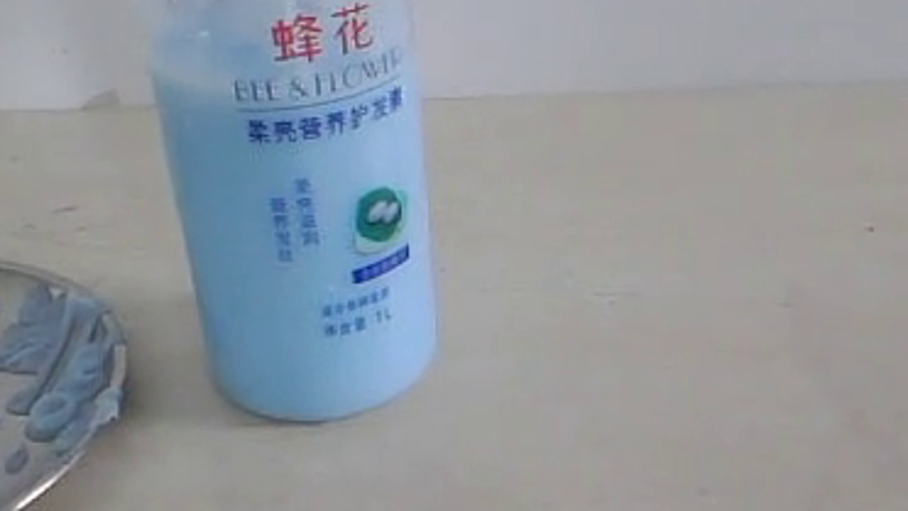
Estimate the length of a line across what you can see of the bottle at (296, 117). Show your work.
Real size ≈ 8.3 cm
Edges: (165, 138), (419, 99)
Size in pixels = √((419 - 165)² + (138 - 99)²) = 257 px
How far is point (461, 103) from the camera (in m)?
0.68
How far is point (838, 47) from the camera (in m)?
0.66
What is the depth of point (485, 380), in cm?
45.8
